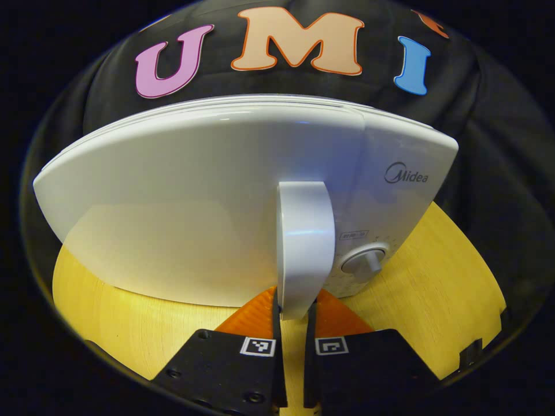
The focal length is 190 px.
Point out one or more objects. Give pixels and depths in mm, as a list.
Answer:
- white boxy microwave oven (203, 196): 80 mm
- white curved plastic door handle (304, 245): 61 mm

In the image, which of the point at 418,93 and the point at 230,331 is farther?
the point at 418,93

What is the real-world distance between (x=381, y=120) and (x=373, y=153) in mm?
18

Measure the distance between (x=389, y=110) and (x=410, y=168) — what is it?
0.544m

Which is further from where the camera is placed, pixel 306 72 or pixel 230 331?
pixel 306 72

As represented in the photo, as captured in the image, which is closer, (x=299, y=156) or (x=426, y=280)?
(x=299, y=156)

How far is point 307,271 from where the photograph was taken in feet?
0.208

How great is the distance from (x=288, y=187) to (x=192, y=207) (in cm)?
4.8

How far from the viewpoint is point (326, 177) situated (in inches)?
2.97

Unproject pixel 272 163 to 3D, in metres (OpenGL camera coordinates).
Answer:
(-0.002, 0.020, -0.071)

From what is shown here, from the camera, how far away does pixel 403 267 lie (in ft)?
0.817

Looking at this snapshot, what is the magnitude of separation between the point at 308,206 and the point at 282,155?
2.4 centimetres

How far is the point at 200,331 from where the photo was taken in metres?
0.066

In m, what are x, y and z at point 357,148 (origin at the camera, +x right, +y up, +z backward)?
(0.032, 0.028, -0.067)

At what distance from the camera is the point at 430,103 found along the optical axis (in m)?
0.327

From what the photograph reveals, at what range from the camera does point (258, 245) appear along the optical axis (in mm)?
105

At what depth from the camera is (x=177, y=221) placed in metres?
0.091

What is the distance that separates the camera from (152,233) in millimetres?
97
